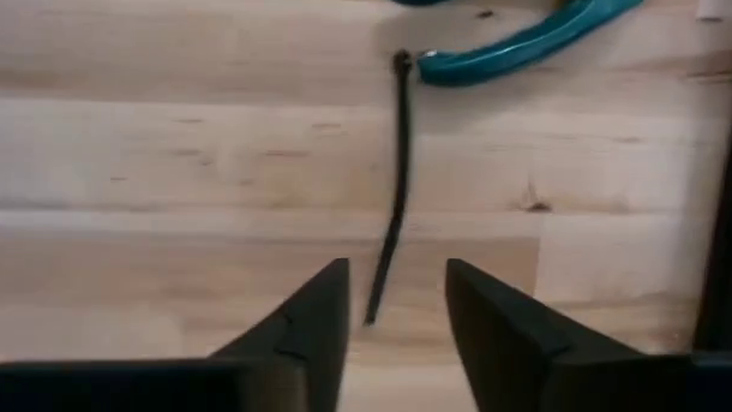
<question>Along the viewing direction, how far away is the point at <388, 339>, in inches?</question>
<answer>7.5 in</answer>
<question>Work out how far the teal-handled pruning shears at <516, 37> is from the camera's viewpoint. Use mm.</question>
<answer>167 mm</answer>
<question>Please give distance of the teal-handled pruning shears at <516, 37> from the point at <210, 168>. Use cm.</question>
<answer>14.6 cm</answer>
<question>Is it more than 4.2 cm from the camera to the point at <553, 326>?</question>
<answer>Yes</answer>
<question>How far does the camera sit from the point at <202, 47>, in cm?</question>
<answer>16.3 cm</answer>
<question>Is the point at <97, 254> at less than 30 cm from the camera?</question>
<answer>Yes</answer>
